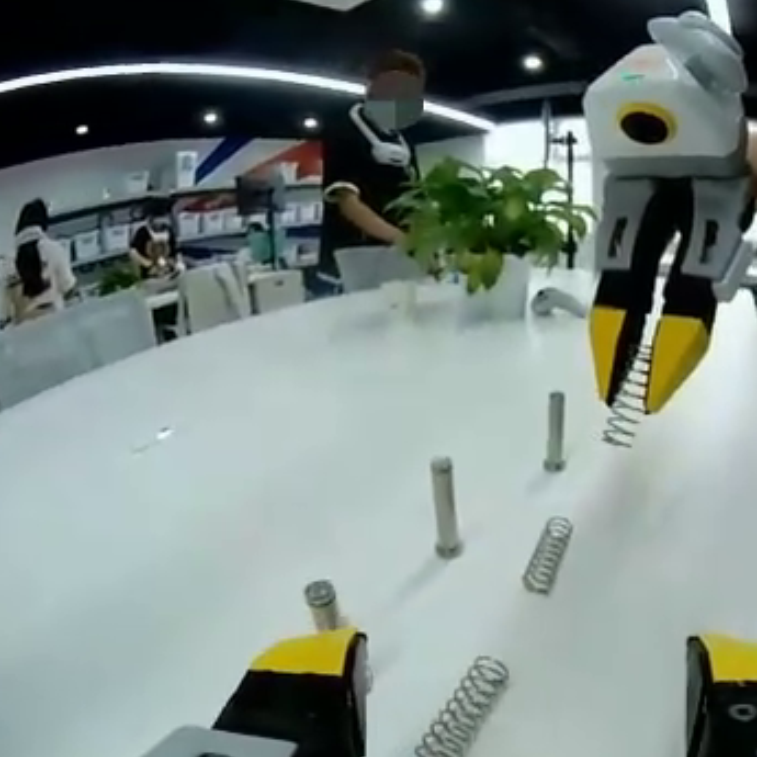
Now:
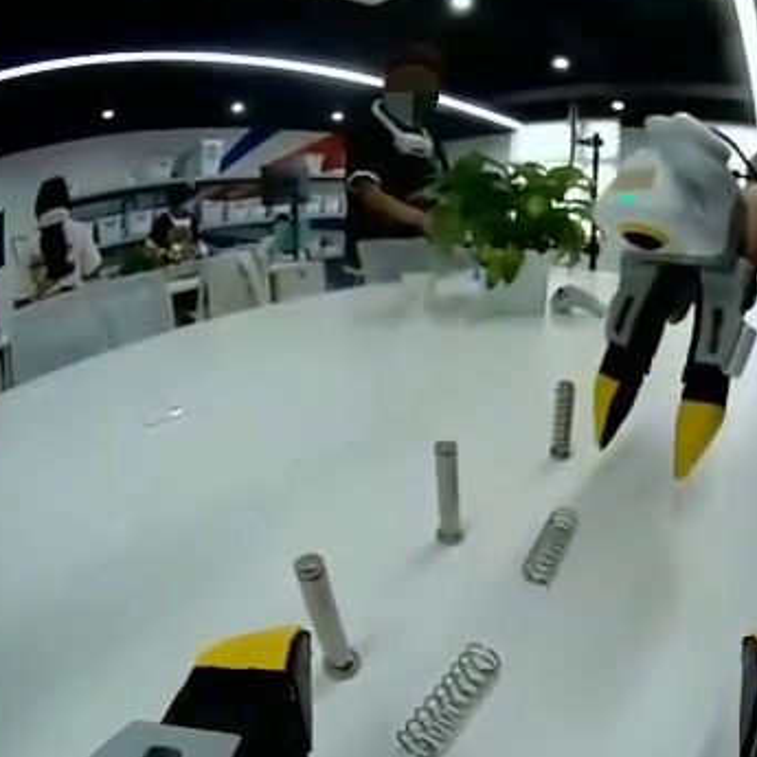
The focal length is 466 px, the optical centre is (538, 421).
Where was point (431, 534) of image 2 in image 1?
[430, 549]
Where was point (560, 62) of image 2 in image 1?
[532, 62]
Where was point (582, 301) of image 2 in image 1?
[563, 302]
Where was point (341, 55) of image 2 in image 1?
[313, 62]
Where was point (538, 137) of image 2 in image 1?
[512, 137]
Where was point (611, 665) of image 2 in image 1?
[614, 671]
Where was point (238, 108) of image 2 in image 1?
[211, 119]
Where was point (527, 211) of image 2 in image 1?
[505, 215]
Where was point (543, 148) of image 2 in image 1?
[517, 150]
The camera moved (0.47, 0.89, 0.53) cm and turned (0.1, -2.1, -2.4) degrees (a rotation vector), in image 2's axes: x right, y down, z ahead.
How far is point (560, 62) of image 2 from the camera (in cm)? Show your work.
In image 1: (532, 62)
Lens distortion: too large to triangulate
Depth by eye: about 356.9 cm
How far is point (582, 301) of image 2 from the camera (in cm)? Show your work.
In image 1: (563, 302)
Lens distortion: small
Without the rotation = (563, 302) rotated by (-0.1, 2.1, 2.4) degrees = (585, 304)
Parallax in x = 585 - 582 = 3 px, too small to triangulate
Depth by eye: about 92.6 cm
